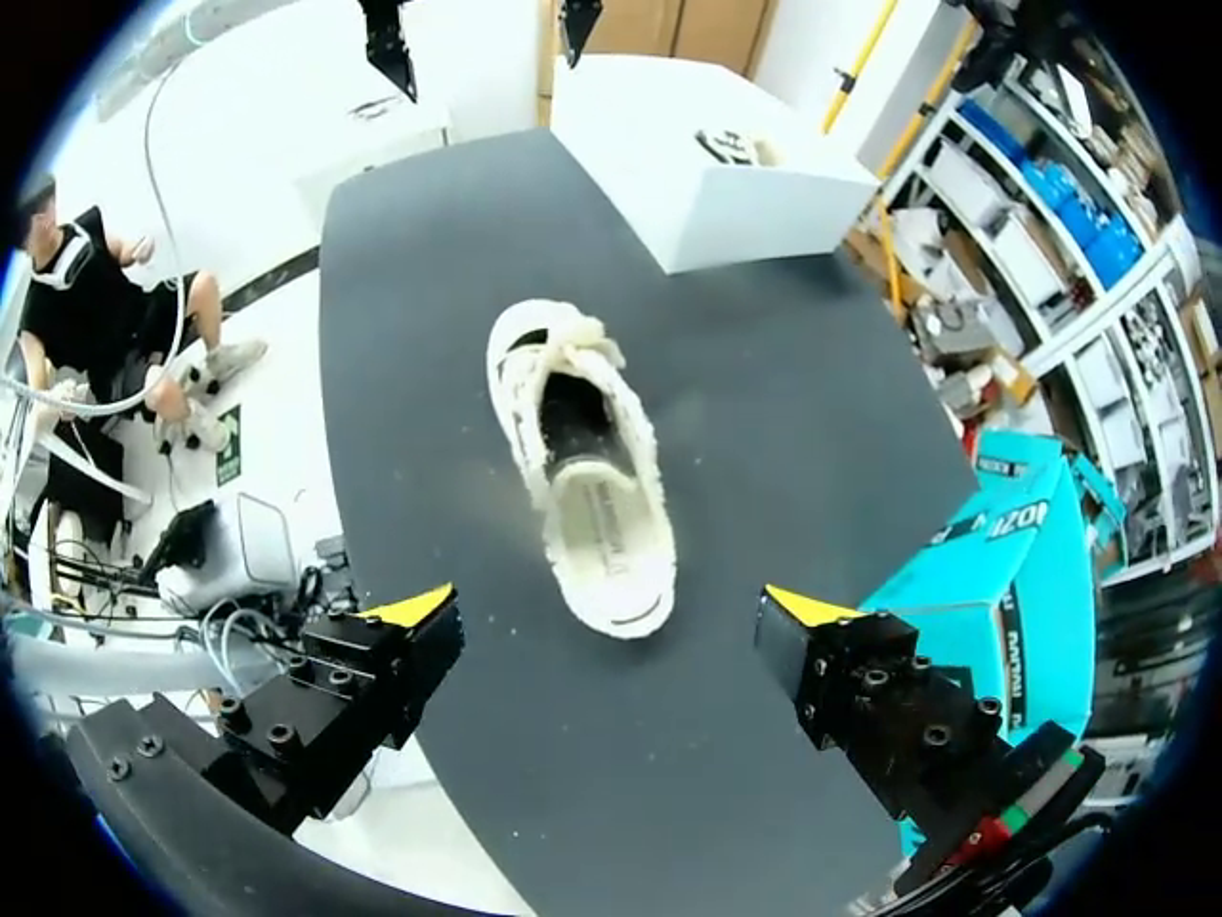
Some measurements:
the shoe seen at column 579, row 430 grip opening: 8 cm.
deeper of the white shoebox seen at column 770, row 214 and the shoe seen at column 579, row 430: The white shoebox.
